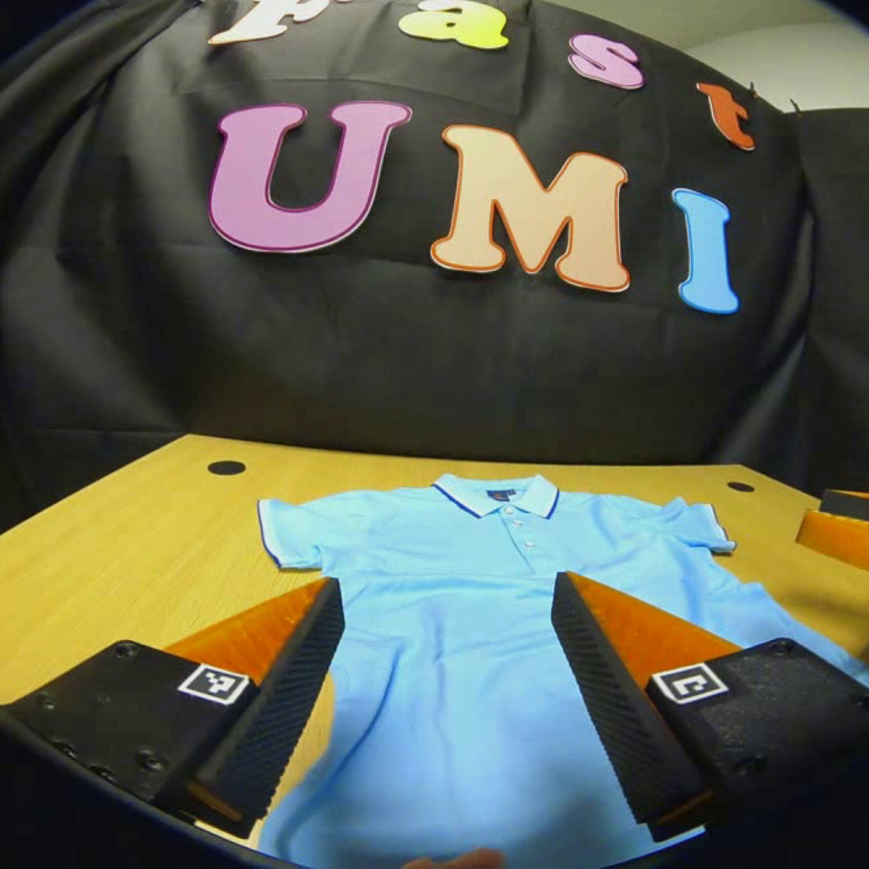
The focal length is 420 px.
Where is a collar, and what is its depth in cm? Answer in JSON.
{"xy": [467, 491], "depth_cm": 49.9}
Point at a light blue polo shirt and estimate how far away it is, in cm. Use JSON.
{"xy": [484, 707], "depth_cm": 17.2}
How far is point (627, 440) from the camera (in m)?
0.679
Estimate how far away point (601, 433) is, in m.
0.671
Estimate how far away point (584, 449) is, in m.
0.675
